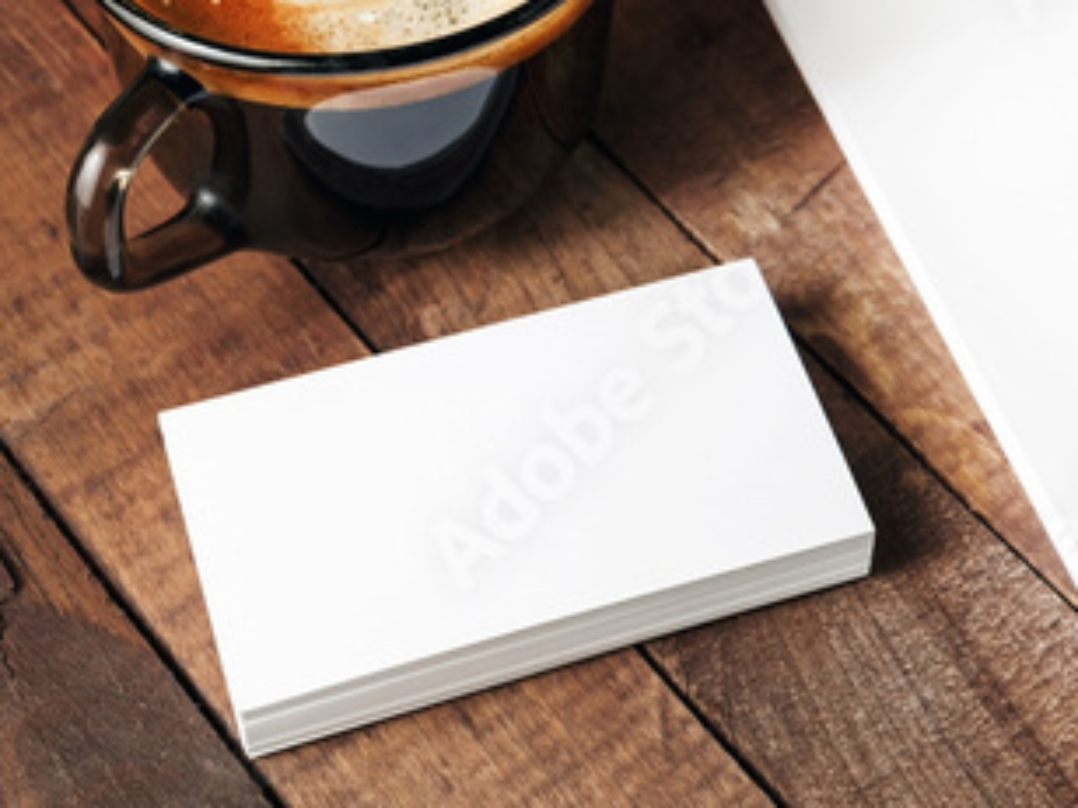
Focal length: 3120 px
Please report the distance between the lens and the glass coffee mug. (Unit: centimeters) Maybe 44.2 centimetres.
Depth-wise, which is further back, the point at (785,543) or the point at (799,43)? The point at (799,43) is more distant.
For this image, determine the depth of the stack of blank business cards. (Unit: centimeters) About 44.4 centimetres.
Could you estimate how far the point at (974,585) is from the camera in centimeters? The camera is 45.1 centimetres from the point at (974,585).
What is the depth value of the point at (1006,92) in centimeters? Around 49.7 centimetres.
